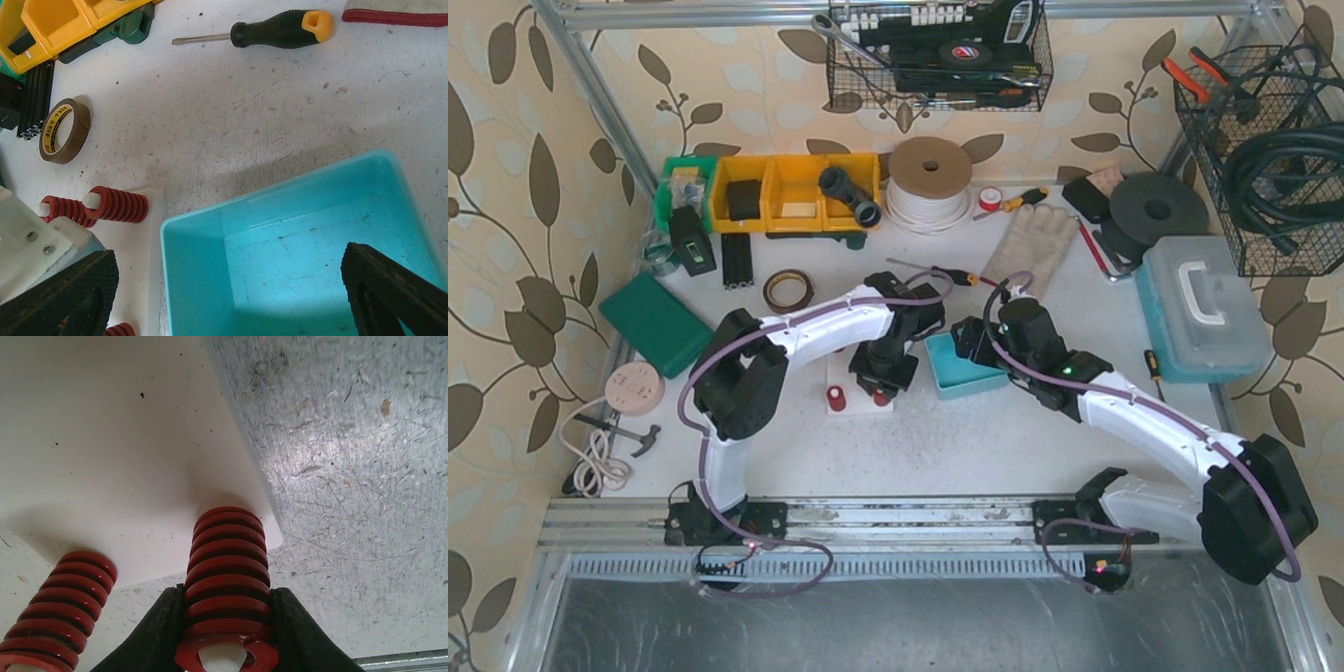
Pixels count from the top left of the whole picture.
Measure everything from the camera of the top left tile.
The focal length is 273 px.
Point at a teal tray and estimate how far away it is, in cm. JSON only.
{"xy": [301, 252], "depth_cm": 20.0}
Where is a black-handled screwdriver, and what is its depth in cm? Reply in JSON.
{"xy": [280, 28], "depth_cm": 23.5}
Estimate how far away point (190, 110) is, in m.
0.30
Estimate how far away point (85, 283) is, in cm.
7.6
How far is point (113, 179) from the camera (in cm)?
33.5
